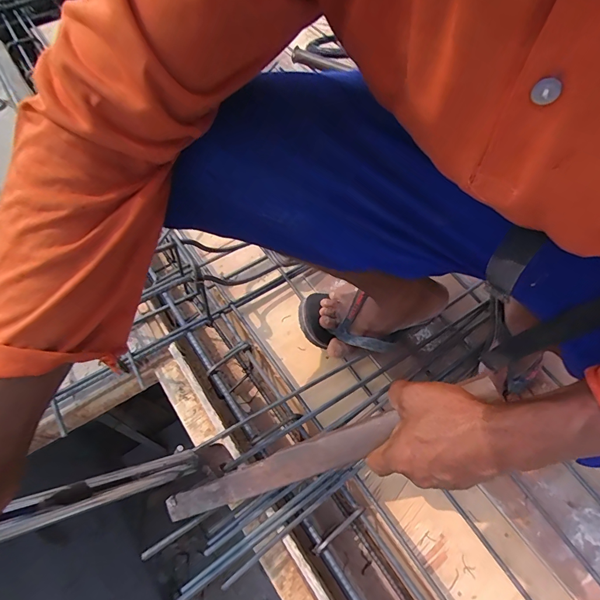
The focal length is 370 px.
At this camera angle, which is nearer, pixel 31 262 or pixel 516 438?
pixel 31 262

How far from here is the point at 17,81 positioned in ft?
3.208

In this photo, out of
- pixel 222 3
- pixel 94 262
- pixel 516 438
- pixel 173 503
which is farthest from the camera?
pixel 173 503

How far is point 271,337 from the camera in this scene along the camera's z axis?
0.604 meters

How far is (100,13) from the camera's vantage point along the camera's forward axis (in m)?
0.174

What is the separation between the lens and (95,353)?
0.842 feet

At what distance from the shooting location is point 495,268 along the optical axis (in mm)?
262

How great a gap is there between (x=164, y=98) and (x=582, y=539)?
2.218 feet

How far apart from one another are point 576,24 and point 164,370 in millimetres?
561

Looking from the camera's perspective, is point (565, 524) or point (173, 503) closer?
point (173, 503)

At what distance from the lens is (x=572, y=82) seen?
151 millimetres

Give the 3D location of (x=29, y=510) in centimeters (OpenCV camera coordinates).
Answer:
(-20.3, 15.8, 27.6)

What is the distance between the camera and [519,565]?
466 millimetres

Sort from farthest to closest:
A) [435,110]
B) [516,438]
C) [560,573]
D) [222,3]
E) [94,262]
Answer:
[560,573], [516,438], [94,262], [435,110], [222,3]

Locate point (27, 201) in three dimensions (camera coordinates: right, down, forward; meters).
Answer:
(-0.153, -0.055, 0.206)

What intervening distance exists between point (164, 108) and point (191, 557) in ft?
8.870

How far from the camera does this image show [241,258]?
2.196 ft

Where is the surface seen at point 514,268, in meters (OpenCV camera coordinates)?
(0.148, -0.022, 0.254)

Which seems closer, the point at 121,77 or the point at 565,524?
the point at 121,77

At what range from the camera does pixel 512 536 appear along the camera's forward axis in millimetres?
481

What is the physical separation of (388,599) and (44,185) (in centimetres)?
67.0

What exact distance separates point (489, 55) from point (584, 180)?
0.076 meters

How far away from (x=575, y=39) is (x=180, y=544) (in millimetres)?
2783
